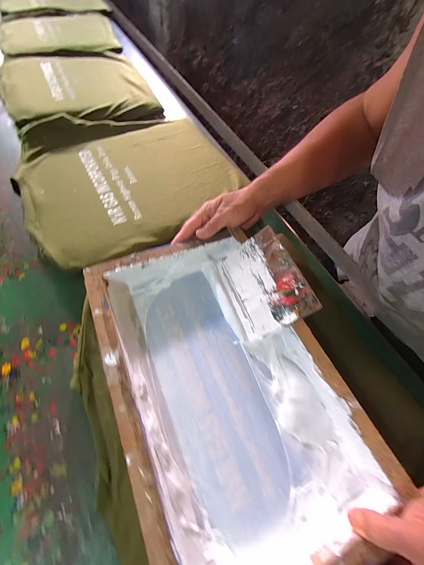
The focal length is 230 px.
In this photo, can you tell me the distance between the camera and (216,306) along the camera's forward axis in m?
0.384

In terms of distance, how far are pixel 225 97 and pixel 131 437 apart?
1.747m

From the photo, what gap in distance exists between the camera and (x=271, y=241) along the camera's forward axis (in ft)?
1.154

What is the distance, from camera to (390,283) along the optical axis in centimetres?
33.4

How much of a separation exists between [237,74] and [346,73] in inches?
30.30

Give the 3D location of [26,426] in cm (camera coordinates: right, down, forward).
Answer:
(-25.0, 19.3, 30.2)

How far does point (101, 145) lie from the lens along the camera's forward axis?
1.845 feet

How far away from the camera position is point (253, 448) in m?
0.296

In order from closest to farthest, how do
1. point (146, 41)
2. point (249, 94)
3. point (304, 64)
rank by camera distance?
point (304, 64)
point (146, 41)
point (249, 94)

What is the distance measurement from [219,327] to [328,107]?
0.949 m

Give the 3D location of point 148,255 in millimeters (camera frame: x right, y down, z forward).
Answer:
(-105, -44, 370)

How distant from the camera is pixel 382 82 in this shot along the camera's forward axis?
0.992 ft

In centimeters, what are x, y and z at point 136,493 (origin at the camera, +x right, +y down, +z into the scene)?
(-7.6, 20.9, 23.0)

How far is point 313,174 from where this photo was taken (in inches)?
14.88

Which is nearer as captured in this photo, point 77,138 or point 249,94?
point 77,138

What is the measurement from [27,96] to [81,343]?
0.749 m

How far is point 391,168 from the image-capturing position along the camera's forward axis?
28.2 cm

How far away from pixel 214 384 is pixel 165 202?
1.175ft

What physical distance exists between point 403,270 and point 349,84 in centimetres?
79.0

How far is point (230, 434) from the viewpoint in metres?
0.299

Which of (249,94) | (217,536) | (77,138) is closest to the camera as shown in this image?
(217,536)

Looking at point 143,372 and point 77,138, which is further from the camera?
point 77,138
